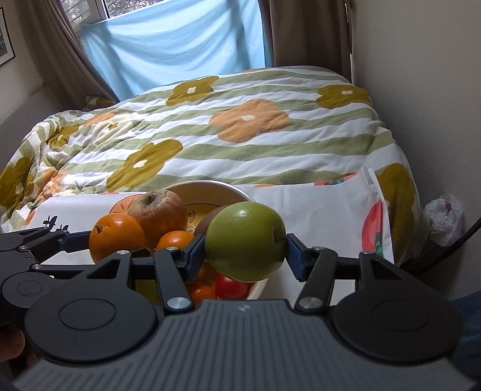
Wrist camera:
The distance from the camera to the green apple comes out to 114 mm.
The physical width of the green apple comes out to 46 mm.
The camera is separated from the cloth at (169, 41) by 1215 mm.
